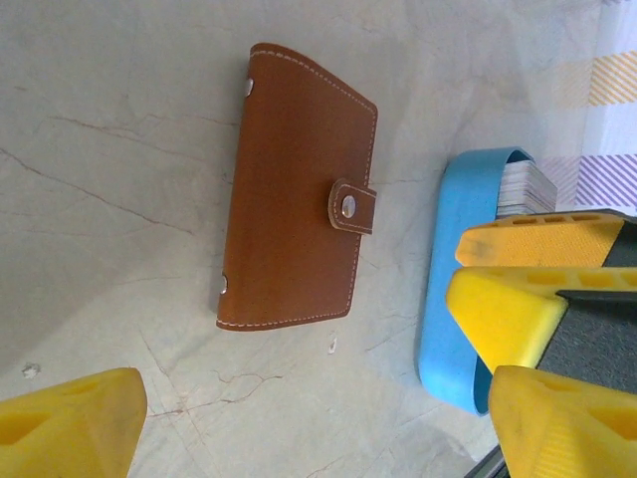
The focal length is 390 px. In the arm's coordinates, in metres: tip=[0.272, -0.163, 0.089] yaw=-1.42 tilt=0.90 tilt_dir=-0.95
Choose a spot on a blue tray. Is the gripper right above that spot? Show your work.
Blue tray: pixel (435, 323)
Spot straight below the gripper: (167, 327)
Offset right in the image ≈ 0.183 m
Offset up in the image ≈ -0.037 m
Image right, in the arm's axes = (cos(yaw), sin(yaw)) = (cos(-1.42), sin(-1.42)) = (0.150, -0.989)
Image up, in the arm's axes = (-sin(yaw), cos(yaw)) = (0.989, 0.150)
Move = offset right * image right + offset up * image up = 0.183 * (0.150, -0.989) + (-0.037) * (0.989, 0.150) = (-0.009, -0.187) m
Target = tip + move = (0.272, -0.163) + (-0.009, -0.187) = (0.263, -0.350) m
Distance to move = sqrt((-0.009)^2 + (-0.187)^2) = 0.187 m
Lined up (within 0.02 m)? 0.187 >= 0.02, so no
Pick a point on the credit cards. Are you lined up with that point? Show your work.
Credit cards: pixel (528, 186)
Spot straight below the gripper: (167, 327)
Offset right in the image ≈ 0.205 m
Offset up in the image ≈ 0.055 m
Image right, in the arm's axes = (cos(yaw), sin(yaw)) = (cos(-1.42), sin(-1.42)) = (0.150, -0.989)
Image up, in the arm's axes = (-sin(yaw), cos(yaw)) = (0.989, 0.150)
Move = offset right * image right + offset up * image up = 0.205 * (0.150, -0.989) + 0.055 * (0.989, 0.150) = (0.085, -0.194) m
Target = tip + move = (0.272, -0.163) + (0.085, -0.194) = (0.357, -0.357) m
Distance to move = sqrt(0.085^2 + (-0.194)^2) = 0.212 m
Lined up (within 0.02 m)? 0.212 >= 0.02, so no
